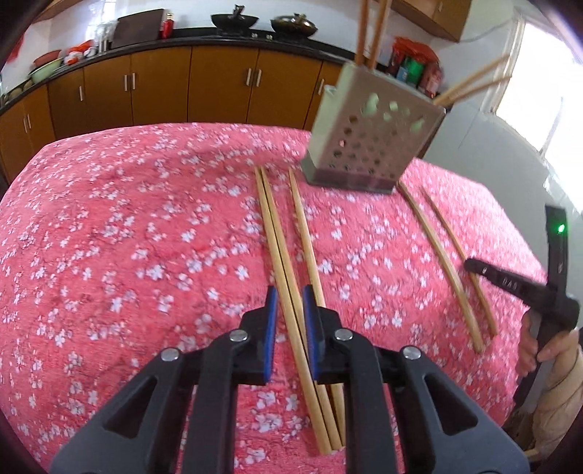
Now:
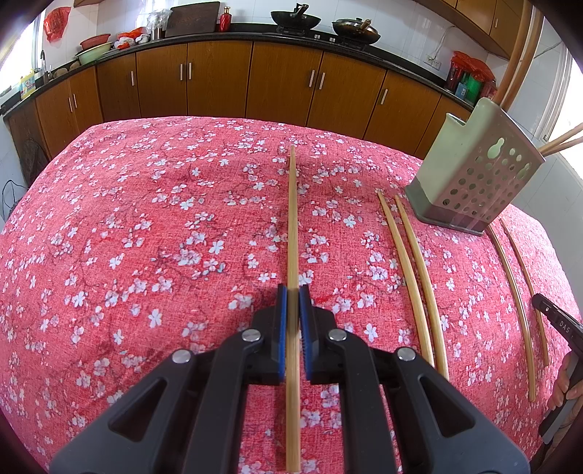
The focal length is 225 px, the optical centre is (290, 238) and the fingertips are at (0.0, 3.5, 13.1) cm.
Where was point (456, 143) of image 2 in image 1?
[330, 109]
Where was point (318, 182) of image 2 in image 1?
[213, 165]
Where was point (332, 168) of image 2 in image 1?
[228, 153]
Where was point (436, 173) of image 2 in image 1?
[318, 140]
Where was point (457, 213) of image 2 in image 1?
[349, 174]
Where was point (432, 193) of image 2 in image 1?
[316, 158]
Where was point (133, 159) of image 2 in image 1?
[77, 168]
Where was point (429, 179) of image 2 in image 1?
[313, 147]
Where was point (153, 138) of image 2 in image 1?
[92, 150]
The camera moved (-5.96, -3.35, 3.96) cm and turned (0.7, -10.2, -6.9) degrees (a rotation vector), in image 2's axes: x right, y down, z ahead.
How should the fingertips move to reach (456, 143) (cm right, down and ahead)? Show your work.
Match in image 1: (330, 109)
Lens distortion: too large to triangulate
Estimated depth ≈ 14.5 cm
Right of the camera ≈ 14.8 cm
Down from the camera ≈ -8.4 cm
From the fingertips = (right, down, depth) - fingertips = (14.8, -8.4, 14.5) - (0.0, 3.5, 13.1) = (14.8, -11.9, 1.4) cm
Between the fingers? no
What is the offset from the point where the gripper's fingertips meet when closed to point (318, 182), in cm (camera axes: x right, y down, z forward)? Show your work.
Match in image 1: (213, 165)
Lens distortion: too large to triangulate
Estimated depth ≈ 20.3 cm
Right of the camera ≈ 2.6 cm
Down from the camera ≈ -5.2 cm
From the fingertips = (right, down, depth) - fingertips = (2.6, -5.2, 20.3) - (0.0, 3.5, 13.1) = (2.6, -8.7, 7.2) cm
Between the fingers? no
